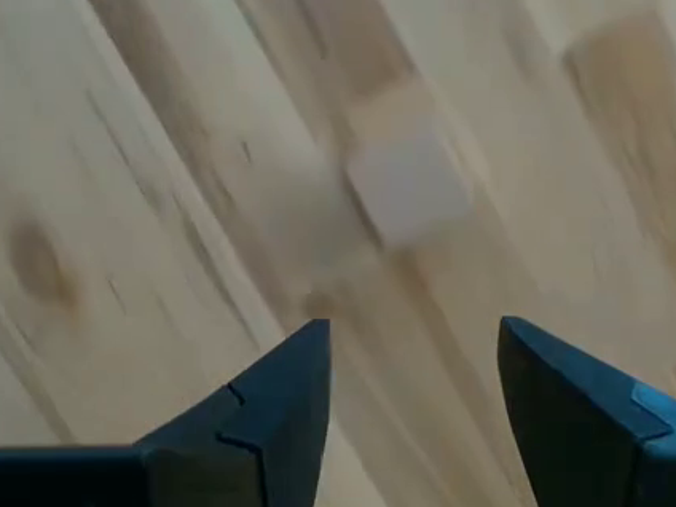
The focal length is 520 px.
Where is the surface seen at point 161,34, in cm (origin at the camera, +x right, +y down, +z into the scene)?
(-6.2, -7.8, 18.6)

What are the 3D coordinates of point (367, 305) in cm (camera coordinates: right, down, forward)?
(1.1, 1.9, 18.9)

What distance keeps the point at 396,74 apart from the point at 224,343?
116 mm

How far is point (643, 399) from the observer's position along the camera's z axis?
0.067 meters

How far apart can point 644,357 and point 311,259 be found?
0.128 m

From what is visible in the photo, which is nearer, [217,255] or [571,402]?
[571,402]

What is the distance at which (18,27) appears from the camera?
0.189 meters

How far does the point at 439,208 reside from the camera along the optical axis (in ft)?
0.605

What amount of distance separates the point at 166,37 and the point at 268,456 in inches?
6.59

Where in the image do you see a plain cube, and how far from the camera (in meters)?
(405, 188), 0.185 meters

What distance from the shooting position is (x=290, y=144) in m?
0.186

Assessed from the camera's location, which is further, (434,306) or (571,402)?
(434,306)

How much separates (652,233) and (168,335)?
18.1 centimetres

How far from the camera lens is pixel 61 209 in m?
0.194

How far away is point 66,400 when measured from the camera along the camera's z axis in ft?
0.654

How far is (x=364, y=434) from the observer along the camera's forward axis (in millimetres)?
193

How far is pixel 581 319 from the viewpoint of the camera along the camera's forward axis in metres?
0.184

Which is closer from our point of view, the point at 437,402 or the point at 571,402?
the point at 571,402
